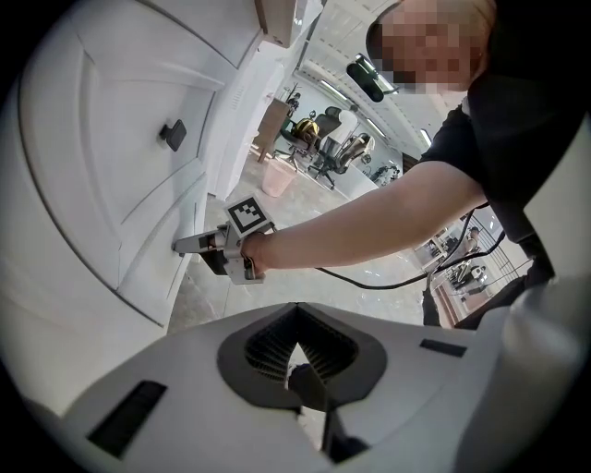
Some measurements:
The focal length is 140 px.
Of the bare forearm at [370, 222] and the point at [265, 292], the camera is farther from the point at [265, 292].
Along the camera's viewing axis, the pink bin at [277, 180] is 3.7 feet out.
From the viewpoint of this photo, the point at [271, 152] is 7.0 feet away.
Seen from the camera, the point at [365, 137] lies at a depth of 6.3 feet.
